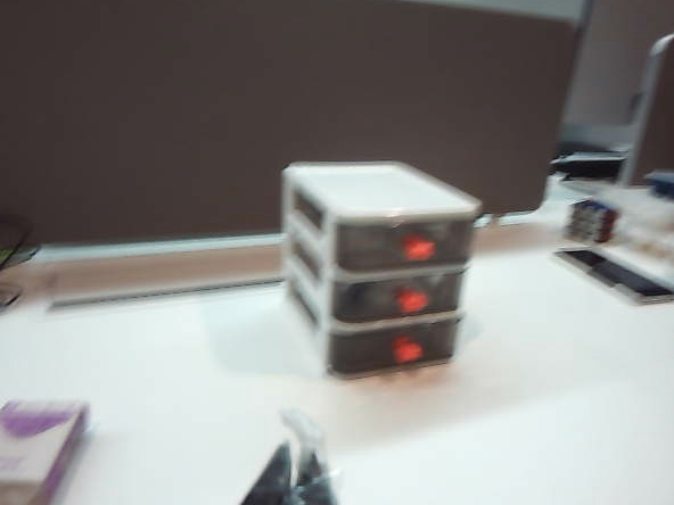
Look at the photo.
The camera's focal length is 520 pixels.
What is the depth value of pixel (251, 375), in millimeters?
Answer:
Roughly 453mm from the viewpoint.
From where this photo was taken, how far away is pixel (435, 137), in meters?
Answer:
0.760m.
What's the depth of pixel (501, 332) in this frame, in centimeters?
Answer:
It's 55.1cm away.
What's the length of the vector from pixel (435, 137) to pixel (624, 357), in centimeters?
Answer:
My estimate is 39.5cm.
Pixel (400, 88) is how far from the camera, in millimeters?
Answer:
Roughly 710mm from the viewpoint.
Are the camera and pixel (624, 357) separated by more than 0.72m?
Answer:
Nope.
